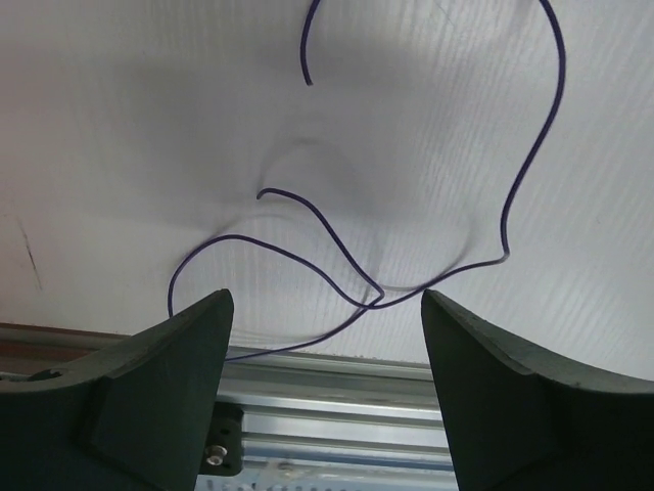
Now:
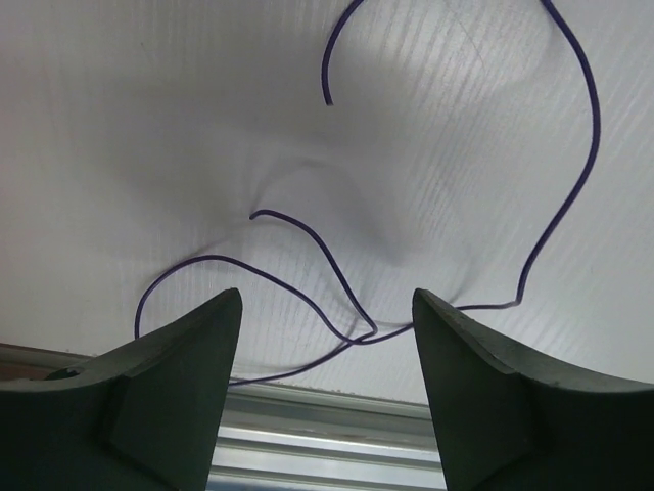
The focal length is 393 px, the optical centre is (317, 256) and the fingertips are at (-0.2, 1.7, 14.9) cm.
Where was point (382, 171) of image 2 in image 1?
[372, 142]
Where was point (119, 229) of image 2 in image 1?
[145, 218]
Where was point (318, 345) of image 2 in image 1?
[336, 313]
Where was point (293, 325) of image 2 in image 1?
[310, 296]
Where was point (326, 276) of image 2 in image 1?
[334, 246]
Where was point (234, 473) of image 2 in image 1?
[273, 439]
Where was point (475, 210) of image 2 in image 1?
[467, 169]
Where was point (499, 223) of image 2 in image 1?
[493, 180]
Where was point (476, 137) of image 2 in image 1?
[459, 98]
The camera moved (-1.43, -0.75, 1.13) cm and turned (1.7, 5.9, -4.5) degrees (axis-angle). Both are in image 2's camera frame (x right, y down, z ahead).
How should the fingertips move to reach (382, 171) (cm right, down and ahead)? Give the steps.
Match in image 1: (372, 142)
Lens distortion: small
With the camera's turn undone = (372, 142) rotated by (-1.7, -5.9, 4.5) degrees = (339, 159)
Parallax in x = 339 − 382 = -43 px
Pixels from centre = 339 − 317 = 22 px
Depth = (focal length × move right − pixels from centre × move ahead) ÷ parallax = (393 × (-1.43) − 22 × 1.13) ÷ (-43) = (-561.99 − 24.86) ÷ (-43) = -586.85 ÷ (-43) = 13.6 cm
Right of the camera = (x − centre x) × depth ÷ focal length = (382 − 317) × 13.6 ÷ 393 = 2.2 cm
Down from the camera = (y − centre y) × depth ÷ focal length = (171 − 256) × 13.6 ÷ 393 = -2.9 cm
From the fingertips = (right, down, depth) − fingertips = (2.2, -2.9, 13.6) − (-0.2, 1.7, 14.9) = (2.4, -4.6, -1.3) cm
Between the fingers? no
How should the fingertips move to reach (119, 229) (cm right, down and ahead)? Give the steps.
Match in image 1: (145, 218)
Lens distortion: small
With the camera's turn undone = (145, 218) rotated by (-1.7, -5.9, 4.5) degrees = (98, 212)
Parallax in x = 98 − 119 = -21 px
Pixels from centre = 98 − 317 = -219 px
Depth = (focal length × move right − pixels from centre × move ahead) ÷ parallax = (393 × (-1.43) − (-219) × 1.13) ÷ (-21) = (-561.99 − (-247.47)) ÷ (-21) = -314.52 ÷ (-21) = 15.0 cm
Right of the camera = (x − centre x) × depth ÷ focal length = (119 − 317) × 15.0 ÷ 393 = -7.6 cm
Down from the camera = (y − centre y) × depth ÷ focal length = (229 − 256) × 15.0 ÷ 393 = -1.0 cm
From the fingertips = (right, down, depth) − fingertips = (-7.6, -1.0, 15.0) − (-0.2, 1.7, 14.9) = (-7.4, -2.7, 0.1) cm
Between the fingers? no
